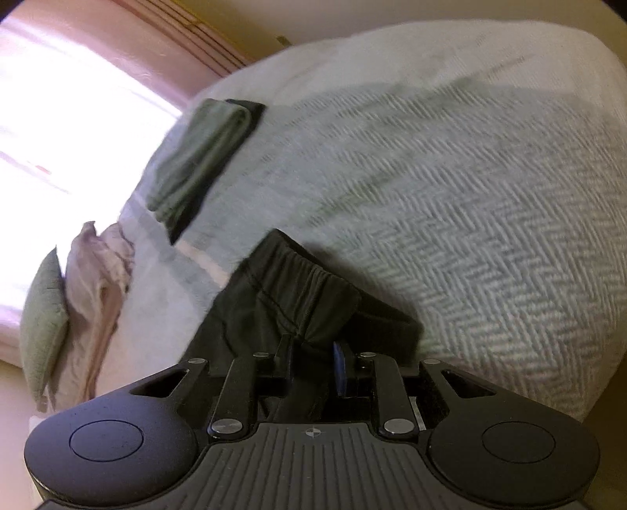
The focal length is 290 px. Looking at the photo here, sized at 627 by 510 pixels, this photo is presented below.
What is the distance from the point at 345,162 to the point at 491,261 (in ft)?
0.602

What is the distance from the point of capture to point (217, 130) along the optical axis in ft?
1.613

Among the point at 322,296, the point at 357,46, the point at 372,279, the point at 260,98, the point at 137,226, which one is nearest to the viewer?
the point at 322,296

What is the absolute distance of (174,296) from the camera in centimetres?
46.8

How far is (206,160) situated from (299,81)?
0.744ft

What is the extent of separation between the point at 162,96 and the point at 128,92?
19.0 cm

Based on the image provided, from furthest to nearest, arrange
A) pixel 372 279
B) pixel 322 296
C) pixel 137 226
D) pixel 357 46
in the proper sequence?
pixel 137 226 > pixel 357 46 > pixel 372 279 > pixel 322 296

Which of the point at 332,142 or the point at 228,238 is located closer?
the point at 332,142

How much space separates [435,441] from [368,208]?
0.703 ft

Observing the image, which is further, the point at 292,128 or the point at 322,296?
the point at 292,128

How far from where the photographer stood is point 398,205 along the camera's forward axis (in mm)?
219

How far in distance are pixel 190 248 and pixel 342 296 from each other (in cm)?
40.8

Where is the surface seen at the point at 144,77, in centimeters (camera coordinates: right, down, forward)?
(-78.1, -92.6, 105.0)

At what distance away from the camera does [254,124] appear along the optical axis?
1.578 feet

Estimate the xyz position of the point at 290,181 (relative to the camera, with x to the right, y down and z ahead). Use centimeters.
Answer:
(-1.2, -10.0, 34.2)

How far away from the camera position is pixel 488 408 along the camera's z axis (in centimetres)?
5.4

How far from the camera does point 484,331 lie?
136mm

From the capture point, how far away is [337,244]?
0.832ft

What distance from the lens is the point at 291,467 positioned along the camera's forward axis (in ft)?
0.145

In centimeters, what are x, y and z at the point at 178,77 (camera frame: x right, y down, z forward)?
(-63.3, -96.3, 116.4)

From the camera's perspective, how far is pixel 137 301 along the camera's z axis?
0.598 metres
